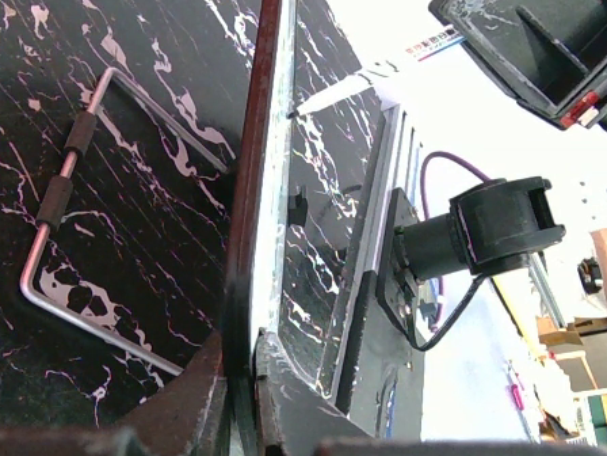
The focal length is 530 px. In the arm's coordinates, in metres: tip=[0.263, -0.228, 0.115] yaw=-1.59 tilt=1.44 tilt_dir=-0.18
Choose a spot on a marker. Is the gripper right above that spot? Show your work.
Marker: pixel (361, 80)
Spot straight below the gripper: (37, 406)
Offset right in the image ≈ 0.078 m
Offset up in the image ≈ 0.165 m
Image right, in the arm's axes = (cos(yaw), sin(yaw)) = (cos(-1.59), sin(-1.59)) = (-0.019, -1.000)
Image up, in the arm's axes = (-sin(yaw), cos(yaw)) = (1.000, -0.019)
Move = offset right × image right + offset up × image up = 0.078 × (-0.019, -1.000) + 0.165 × (1.000, -0.019) = (0.164, -0.081) m
New position = tip + move = (0.263, -0.228) + (0.164, -0.081) = (0.427, -0.309) m
Distance to move = √(0.164² + (-0.081)²) = 0.183 m
Lined up (within 0.02 m)? 0.183 ≥ 0.02, so no
